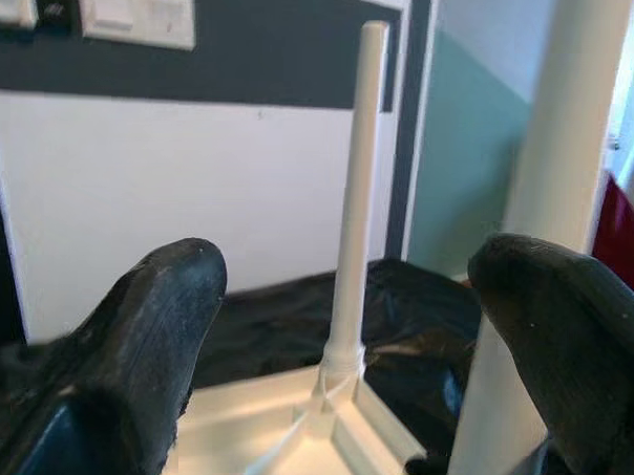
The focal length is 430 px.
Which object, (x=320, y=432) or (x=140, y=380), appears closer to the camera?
(x=140, y=380)

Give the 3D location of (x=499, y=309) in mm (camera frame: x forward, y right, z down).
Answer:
(92, 40, 16)

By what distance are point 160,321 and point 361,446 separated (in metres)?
0.405

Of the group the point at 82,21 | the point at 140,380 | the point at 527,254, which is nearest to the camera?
the point at 140,380

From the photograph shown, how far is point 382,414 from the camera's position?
44.5cm

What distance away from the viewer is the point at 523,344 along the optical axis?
0.083m

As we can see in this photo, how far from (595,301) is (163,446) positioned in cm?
7.3

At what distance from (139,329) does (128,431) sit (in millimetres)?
14

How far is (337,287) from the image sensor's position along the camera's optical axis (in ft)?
1.564

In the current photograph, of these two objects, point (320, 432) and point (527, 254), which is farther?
point (320, 432)

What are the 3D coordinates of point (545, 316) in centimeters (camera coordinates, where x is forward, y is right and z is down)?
(7.6, 4.1, 1.4)

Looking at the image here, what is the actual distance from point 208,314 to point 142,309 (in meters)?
0.025

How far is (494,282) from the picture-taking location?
0.093 m

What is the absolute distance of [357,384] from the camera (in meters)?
0.482

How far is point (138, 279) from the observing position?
7.2cm

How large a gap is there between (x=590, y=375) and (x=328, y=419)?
42.4 centimetres

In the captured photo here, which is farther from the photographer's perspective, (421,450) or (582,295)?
(421,450)

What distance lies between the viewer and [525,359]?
0.082 metres

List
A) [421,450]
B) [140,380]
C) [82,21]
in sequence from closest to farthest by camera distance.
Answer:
[140,380] → [421,450] → [82,21]

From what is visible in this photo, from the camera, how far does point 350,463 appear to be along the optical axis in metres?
0.408

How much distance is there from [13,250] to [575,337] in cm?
70.2

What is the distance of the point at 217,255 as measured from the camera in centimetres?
9.6

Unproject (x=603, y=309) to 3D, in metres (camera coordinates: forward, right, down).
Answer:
(0.065, 0.044, 0.011)
